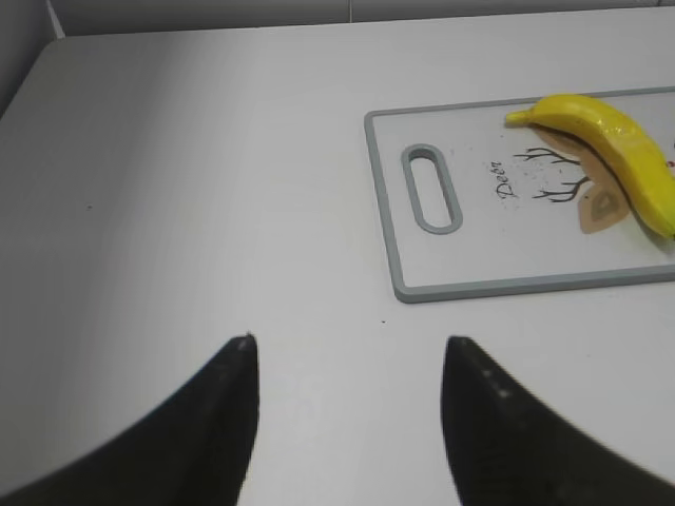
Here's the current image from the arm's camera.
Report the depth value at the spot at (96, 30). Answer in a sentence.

The depth is 27.1 inches.

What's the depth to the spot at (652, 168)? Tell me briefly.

16.6 inches or so.

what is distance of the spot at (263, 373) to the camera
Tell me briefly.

Roughly 14.1 inches.

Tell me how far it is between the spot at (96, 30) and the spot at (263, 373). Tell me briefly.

approx 22.2 inches

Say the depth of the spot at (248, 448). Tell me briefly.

About 4.4 inches from the camera.

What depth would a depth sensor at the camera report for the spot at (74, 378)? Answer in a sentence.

That's 14.2 inches.

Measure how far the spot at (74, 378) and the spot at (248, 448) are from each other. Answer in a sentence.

The distance is about 12.0 inches.

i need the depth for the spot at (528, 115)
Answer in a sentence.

It's roughly 19.5 inches from the lens.

